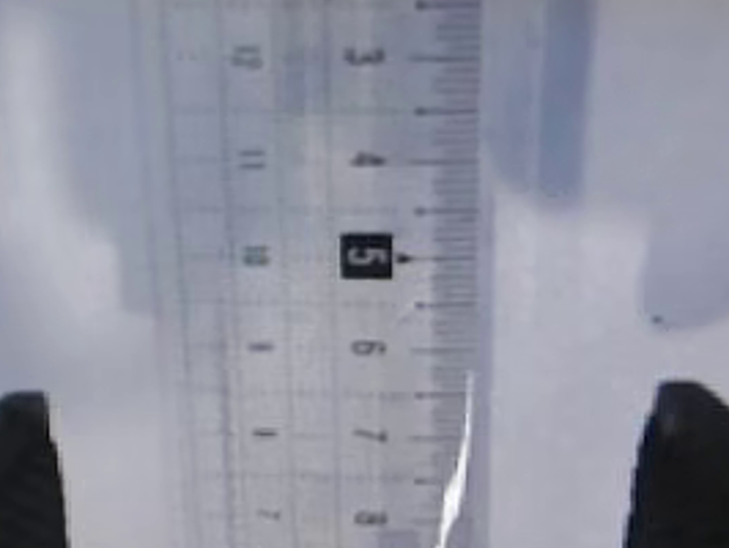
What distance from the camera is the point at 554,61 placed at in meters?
0.134

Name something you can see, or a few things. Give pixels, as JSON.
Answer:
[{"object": "clear ruler", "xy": [322, 223]}]

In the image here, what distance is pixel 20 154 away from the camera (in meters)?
0.143

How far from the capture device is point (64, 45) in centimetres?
13.7

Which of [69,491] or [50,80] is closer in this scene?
[50,80]

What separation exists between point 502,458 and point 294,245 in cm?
3.8

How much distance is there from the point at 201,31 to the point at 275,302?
0.030 metres

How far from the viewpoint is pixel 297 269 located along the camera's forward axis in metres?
0.139

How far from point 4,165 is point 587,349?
0.217ft

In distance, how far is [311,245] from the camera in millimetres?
138

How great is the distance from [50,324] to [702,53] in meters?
0.076

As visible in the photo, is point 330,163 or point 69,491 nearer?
point 330,163

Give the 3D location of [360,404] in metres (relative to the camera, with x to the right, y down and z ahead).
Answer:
(0.000, 0.014, 0.144)

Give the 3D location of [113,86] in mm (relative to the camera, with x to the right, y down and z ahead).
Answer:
(-26, -19, 138)

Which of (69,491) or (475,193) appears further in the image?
(69,491)

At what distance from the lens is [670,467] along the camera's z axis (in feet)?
0.350

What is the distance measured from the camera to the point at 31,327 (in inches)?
5.99

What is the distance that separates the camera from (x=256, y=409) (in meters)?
0.146
